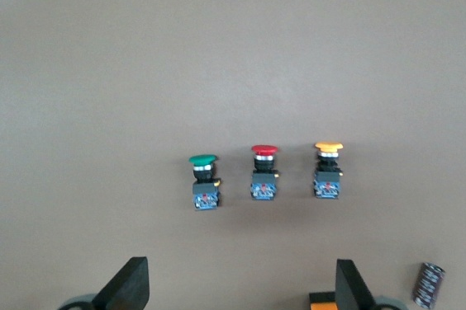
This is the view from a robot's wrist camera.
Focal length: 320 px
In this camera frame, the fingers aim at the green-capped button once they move up.
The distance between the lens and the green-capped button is 456 millimeters.
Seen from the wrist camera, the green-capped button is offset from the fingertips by 77 millimeters to the left.
